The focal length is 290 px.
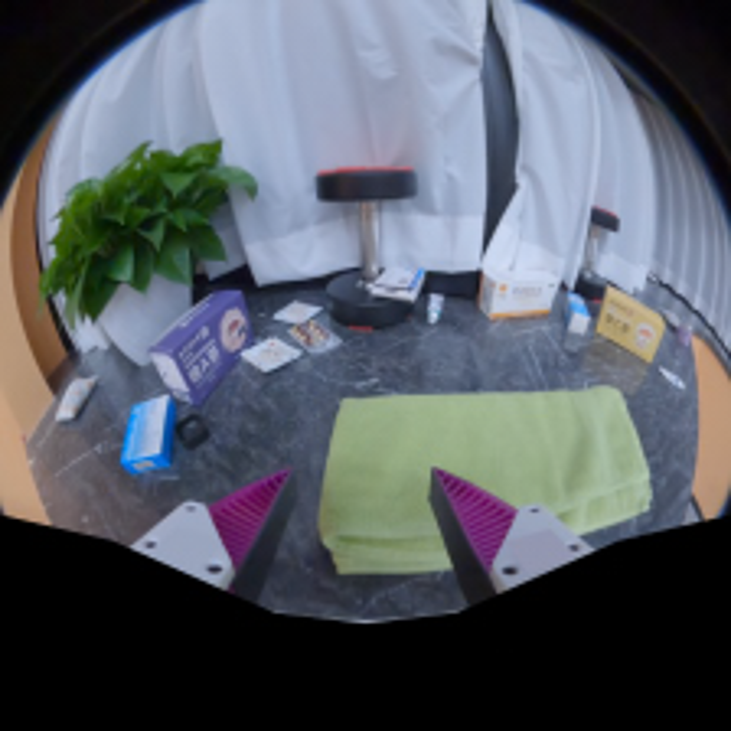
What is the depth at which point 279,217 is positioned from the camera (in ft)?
1.503

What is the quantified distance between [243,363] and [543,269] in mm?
613

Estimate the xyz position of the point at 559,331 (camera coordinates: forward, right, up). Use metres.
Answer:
(0.464, 0.380, 0.065)

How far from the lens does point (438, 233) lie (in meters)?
0.476

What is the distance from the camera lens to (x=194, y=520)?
3.28 inches

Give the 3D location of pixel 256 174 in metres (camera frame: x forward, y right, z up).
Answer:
(0.382, -0.188, 0.326)

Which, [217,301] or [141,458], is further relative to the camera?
[217,301]

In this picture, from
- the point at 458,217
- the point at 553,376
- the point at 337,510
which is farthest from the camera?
the point at 458,217

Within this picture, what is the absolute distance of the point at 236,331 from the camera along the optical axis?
1.367ft

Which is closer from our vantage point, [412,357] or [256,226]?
[412,357]

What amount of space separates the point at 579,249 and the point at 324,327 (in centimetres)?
66.3

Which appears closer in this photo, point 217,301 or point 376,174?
point 376,174

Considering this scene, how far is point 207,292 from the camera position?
62.5cm

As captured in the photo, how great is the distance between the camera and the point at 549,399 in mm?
294

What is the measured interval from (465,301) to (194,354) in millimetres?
498

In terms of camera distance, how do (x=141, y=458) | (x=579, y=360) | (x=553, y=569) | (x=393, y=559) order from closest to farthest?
(x=553, y=569)
(x=393, y=559)
(x=141, y=458)
(x=579, y=360)

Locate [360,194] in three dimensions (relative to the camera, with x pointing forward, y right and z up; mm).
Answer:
(341, -7, 232)

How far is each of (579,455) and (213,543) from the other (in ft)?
1.040

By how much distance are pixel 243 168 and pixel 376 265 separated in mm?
301

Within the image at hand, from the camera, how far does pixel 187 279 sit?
0.342 metres

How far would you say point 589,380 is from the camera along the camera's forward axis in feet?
1.158

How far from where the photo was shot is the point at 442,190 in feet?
1.394
